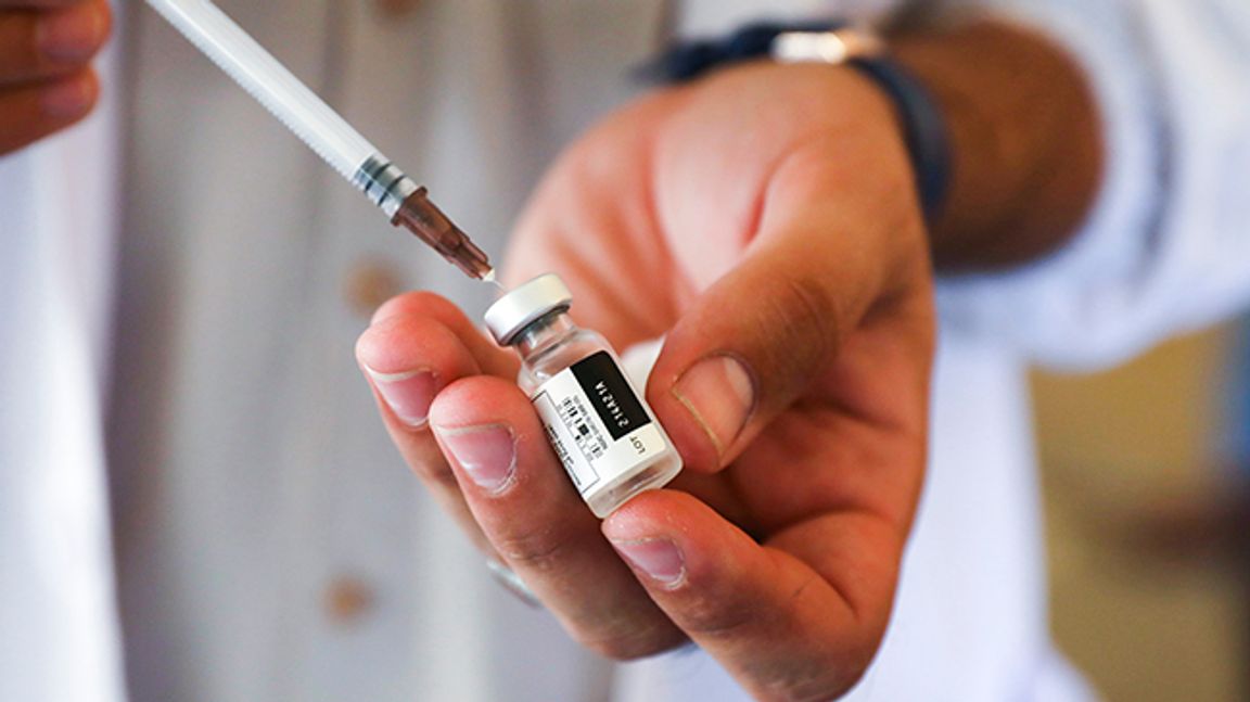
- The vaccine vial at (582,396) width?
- around 1.4 cm
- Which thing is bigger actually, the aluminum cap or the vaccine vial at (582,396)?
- the vaccine vial
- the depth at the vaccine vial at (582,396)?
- around 24.2 cm
